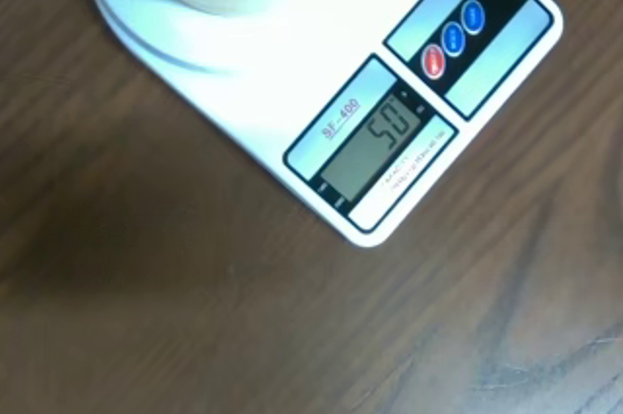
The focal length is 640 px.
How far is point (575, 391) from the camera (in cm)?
31.0
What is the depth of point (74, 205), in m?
0.32
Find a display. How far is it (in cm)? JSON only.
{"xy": [390, 125], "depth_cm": 29.9}
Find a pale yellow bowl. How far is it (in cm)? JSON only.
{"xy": [226, 0], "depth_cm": 24.9}
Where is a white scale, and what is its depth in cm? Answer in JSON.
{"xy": [355, 78], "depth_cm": 29.6}
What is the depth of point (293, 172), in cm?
29.6
